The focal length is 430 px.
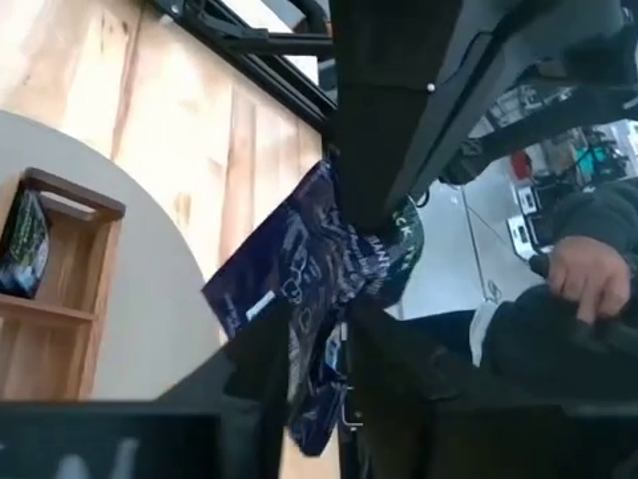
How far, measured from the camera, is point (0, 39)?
0.328 meters

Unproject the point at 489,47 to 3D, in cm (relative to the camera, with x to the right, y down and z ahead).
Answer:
(4.1, -4.7, 10.9)

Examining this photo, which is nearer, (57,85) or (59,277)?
(59,277)

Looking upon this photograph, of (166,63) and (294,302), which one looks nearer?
(294,302)

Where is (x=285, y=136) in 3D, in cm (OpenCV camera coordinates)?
(-5.1, -15.1, 63.3)

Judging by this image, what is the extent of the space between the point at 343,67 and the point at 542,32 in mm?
50

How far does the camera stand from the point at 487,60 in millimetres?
109

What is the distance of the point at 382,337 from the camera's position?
83 mm

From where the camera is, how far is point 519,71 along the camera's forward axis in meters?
0.118

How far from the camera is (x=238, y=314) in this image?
139 millimetres

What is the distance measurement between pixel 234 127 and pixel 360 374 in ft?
1.622

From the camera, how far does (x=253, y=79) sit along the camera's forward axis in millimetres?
600

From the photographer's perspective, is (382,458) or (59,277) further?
(59,277)

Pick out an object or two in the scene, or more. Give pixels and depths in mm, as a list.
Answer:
- dark blue tea packet [298, 288]: 127 mm

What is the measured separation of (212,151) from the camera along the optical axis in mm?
495

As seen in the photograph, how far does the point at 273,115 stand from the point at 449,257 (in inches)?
104.53

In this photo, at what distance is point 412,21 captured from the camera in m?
0.098

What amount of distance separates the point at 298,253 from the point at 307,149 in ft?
1.858
